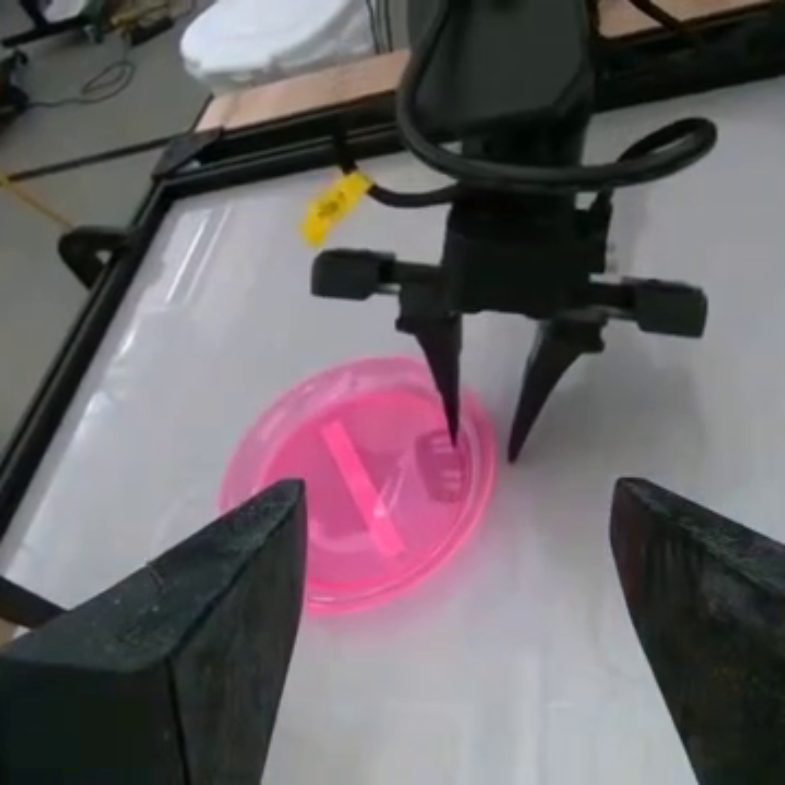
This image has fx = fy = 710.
How far to the left or right of where the gripper is pointing is the translucent pink plate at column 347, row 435?
Left 4.2 cm.
How far is it, along the gripper's heading, from the fingertips to the translucent pink plate?
~28.3 cm.
